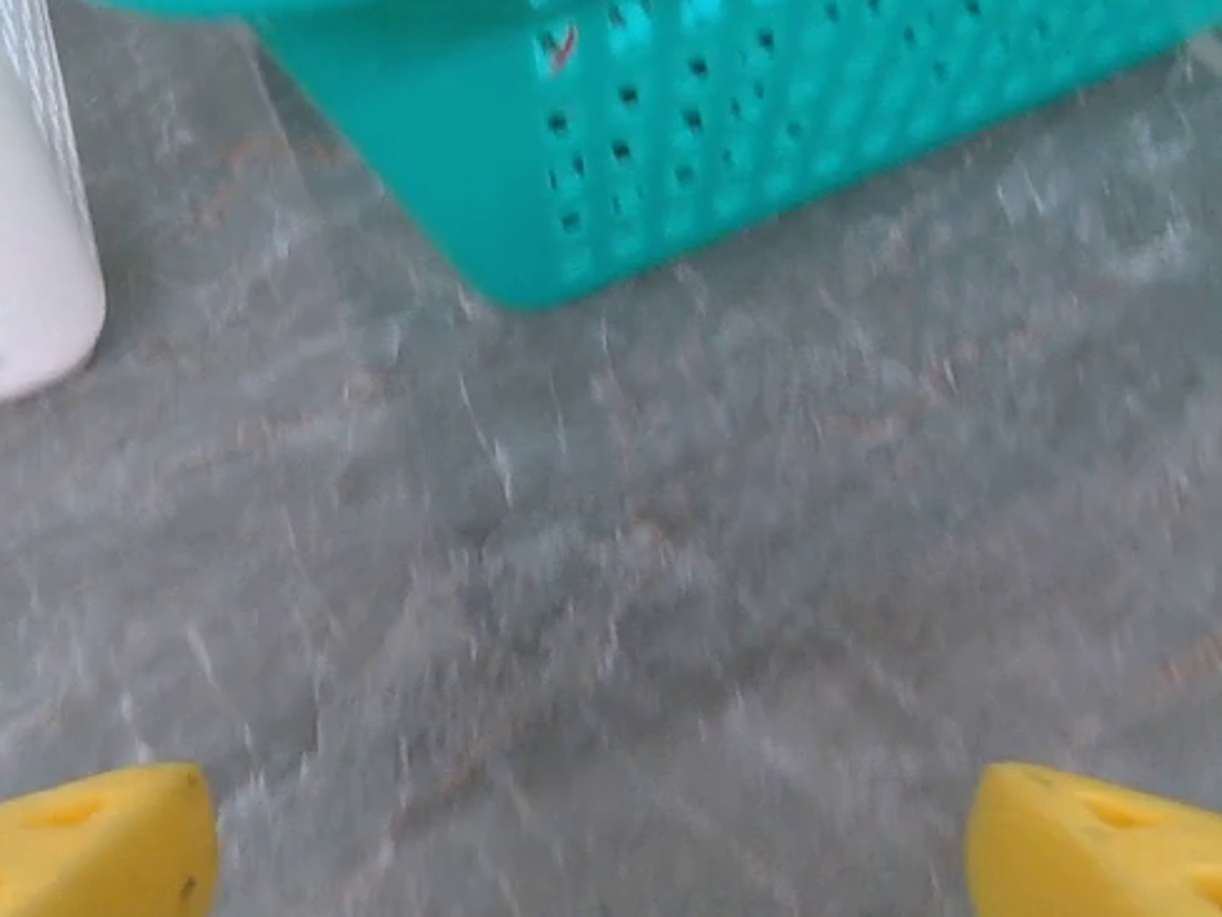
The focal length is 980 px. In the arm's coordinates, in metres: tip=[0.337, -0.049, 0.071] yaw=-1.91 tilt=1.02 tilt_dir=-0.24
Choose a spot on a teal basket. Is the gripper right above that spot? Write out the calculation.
Teal basket: at (597, 61)
Where the gripper would land: (657, 894)
Error right in the image ≈ 0.003 m
Error up in the image ≈ 0.097 m
Image right, in the arm's axes = (cos(yaw), sin(yaw)) = (cos(-1.91), sin(-1.91)) = (-0.333, -0.943)
Image up, in the arm's axes = (-sin(yaw), cos(yaw)) = (0.943, -0.333)
Move = error right * image right + error up * image up = 0.003 * (-0.333, -0.943) + 0.097 * (0.943, -0.333) = (0.090, -0.035) m
Target = tip + move = (0.337, -0.049) + (0.090, -0.035) = (0.427, -0.084) m
Length of the move = sqrt(0.090^2 + (-0.035)^2) = 0.097 m
Lined up (within 0.02 m)? 0.097 >= 0.02, so no
